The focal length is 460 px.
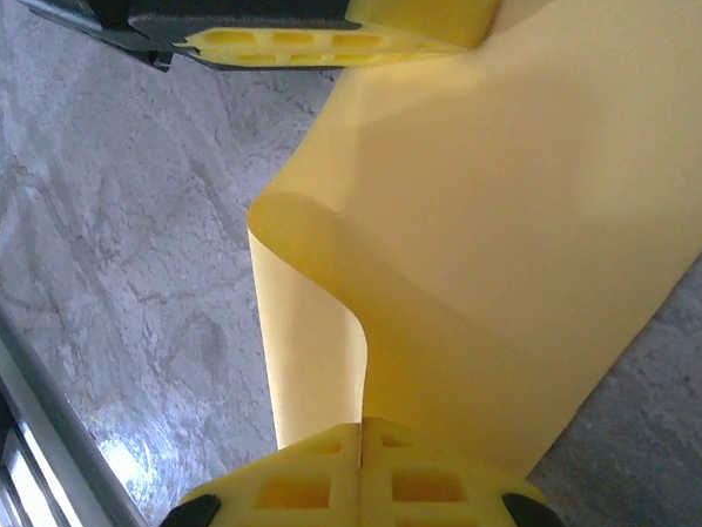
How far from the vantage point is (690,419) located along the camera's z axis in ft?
0.249

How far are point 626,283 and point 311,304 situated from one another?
0.078 metres

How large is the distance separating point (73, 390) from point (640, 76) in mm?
247

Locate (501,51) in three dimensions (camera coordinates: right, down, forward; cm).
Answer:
(3.3, -4.6, 10.0)

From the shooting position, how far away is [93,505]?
0.206m

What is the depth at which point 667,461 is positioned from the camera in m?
0.077

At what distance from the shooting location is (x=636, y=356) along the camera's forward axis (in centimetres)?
8.1

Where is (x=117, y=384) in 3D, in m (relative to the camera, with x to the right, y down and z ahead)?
(-0.098, 0.051, 0.192)

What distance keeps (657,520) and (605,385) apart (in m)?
0.024

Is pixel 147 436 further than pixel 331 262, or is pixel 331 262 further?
pixel 147 436

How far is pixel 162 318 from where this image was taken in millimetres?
174

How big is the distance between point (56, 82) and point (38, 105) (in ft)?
0.086

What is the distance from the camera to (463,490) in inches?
2.57

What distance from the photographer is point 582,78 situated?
3.54 inches

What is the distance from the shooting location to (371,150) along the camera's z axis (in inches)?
4.69

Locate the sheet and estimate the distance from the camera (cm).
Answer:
(507, 224), 9.7 cm

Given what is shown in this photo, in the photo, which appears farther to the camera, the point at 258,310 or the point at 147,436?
the point at 147,436

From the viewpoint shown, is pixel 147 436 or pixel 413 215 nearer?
pixel 413 215
